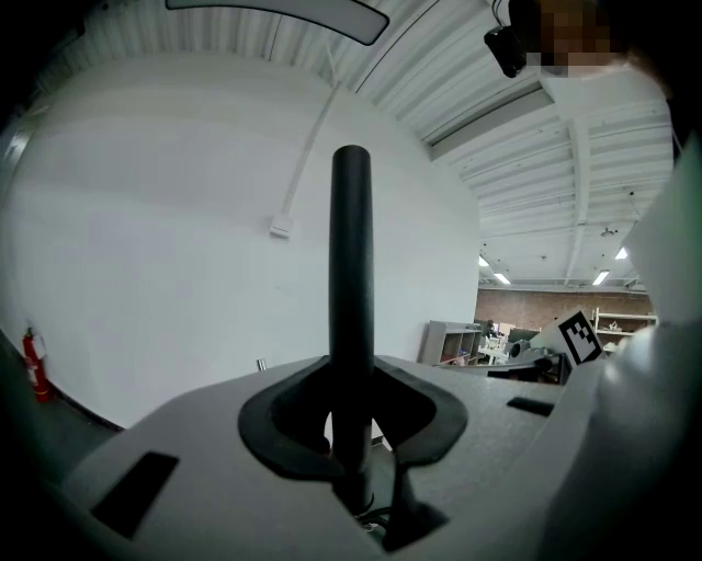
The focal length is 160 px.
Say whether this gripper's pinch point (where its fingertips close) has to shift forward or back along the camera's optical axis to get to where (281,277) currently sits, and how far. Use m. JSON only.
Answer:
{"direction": "forward", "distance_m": 0.580}

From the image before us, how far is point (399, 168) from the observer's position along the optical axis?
41.13 inches

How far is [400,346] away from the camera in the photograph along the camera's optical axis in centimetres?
103.0

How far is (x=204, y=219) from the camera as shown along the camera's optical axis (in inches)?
20.83

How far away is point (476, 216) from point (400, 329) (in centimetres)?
177.9

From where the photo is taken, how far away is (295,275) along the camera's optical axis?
71.9cm

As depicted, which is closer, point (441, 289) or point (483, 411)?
point (483, 411)

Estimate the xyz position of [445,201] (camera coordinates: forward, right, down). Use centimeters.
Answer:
(132.8, 87.7, -72.3)

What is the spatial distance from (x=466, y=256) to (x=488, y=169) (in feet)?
3.29

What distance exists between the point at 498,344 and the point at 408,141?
3.95m

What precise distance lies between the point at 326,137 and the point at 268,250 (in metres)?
0.73

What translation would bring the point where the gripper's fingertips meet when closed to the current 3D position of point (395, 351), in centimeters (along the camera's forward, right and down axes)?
(89.8, 28.1, 41.9)

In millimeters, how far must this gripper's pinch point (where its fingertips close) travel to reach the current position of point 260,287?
664

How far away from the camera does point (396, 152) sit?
103.6 centimetres

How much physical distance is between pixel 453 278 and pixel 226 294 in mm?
1623

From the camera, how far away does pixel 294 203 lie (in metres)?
0.71

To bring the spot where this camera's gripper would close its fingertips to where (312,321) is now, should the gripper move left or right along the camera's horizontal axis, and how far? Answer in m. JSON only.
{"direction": "left", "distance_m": 0.191}

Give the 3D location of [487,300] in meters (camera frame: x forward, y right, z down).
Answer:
(4.894, 4.856, 0.780)

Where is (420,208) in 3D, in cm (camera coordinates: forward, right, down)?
(113.7, 52.3, -53.0)

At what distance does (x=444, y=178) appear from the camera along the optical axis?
134.9cm

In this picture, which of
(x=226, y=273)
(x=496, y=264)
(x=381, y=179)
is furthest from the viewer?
(x=496, y=264)

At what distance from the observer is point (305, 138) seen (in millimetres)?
720

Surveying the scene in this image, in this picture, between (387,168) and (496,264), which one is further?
(496,264)

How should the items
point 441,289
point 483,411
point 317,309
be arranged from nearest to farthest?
point 483,411, point 317,309, point 441,289

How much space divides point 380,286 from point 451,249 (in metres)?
0.88

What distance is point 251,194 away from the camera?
24.36 inches

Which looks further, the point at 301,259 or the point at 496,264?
the point at 496,264
